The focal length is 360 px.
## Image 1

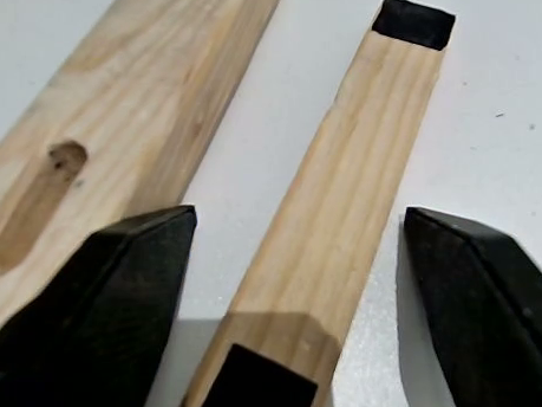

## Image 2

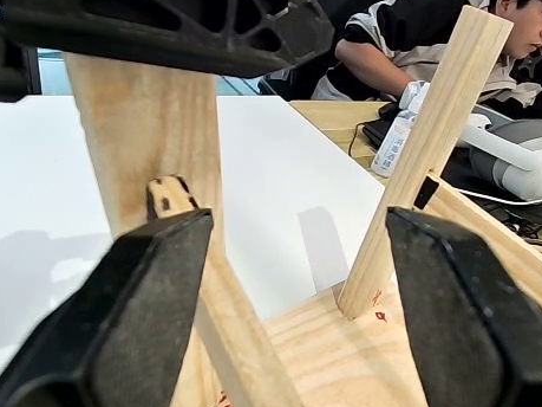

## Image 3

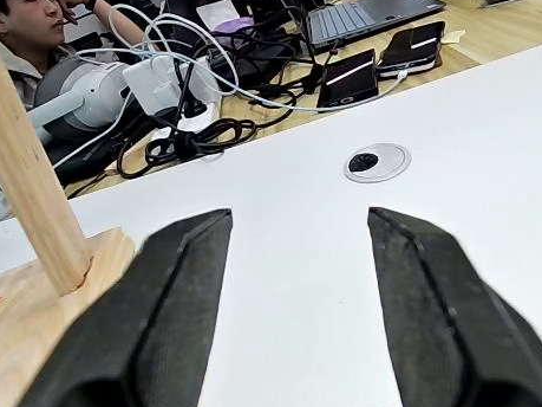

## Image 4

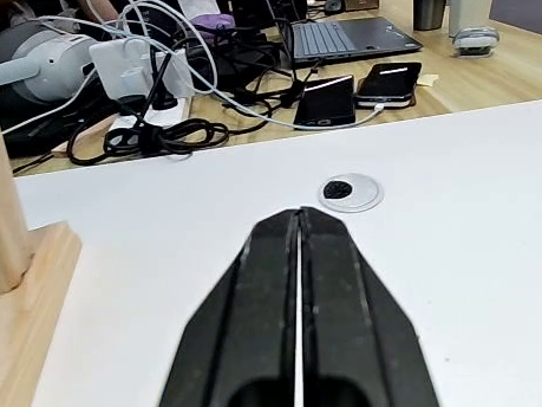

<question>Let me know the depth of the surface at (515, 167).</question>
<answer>30.2 cm</answer>
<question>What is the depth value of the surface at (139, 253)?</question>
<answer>29.4 cm</answer>
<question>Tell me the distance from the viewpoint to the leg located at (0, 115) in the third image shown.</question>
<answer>22.4 cm</answer>
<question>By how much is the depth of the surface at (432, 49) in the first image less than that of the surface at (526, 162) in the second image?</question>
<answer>36.9 cm</answer>
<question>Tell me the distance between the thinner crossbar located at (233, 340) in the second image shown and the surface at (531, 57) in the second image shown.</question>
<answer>121.6 cm</answer>
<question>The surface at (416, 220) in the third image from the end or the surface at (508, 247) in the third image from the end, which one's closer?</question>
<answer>The surface at (416, 220) in the third image from the end</answer>
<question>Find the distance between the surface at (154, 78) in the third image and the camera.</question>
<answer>56.6 cm</answer>
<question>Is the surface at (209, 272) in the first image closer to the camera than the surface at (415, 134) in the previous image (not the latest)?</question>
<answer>Yes</answer>
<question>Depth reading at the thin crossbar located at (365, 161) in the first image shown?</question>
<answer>9.4 cm</answer>
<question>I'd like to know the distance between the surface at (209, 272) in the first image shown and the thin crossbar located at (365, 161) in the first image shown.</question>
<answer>5.0 cm</answer>
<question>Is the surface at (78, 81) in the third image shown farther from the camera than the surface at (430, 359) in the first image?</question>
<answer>Yes</answer>
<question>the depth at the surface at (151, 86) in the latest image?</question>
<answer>52.2 cm</answer>
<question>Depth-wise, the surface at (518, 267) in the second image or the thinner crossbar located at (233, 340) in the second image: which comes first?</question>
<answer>The thinner crossbar located at (233, 340) in the second image</answer>
